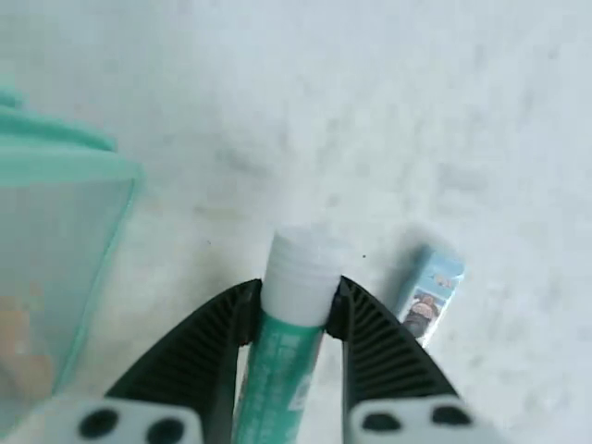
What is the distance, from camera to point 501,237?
0.168 meters

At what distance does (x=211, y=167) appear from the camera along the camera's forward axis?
0.580ft

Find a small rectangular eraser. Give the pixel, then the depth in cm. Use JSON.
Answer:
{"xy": [427, 294], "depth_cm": 15.9}

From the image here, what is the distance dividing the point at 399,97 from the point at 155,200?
0.111 meters

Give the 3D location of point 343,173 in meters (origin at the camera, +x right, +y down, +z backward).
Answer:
(0.016, -0.020, -0.171)

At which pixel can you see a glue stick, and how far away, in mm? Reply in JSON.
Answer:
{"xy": [293, 277], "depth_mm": 122}

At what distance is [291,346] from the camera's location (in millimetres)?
126

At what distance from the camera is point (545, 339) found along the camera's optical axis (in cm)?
17.2

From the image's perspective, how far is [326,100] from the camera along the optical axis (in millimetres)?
167

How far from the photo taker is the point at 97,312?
0.192 metres

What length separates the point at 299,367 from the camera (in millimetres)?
128

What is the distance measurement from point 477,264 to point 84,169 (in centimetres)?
17.1

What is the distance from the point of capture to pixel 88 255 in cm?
18.8

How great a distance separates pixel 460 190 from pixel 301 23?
9.1 cm

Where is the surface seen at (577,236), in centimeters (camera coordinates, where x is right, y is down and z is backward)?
(10.8, 0.6, -16.5)

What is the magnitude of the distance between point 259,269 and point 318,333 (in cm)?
6.0
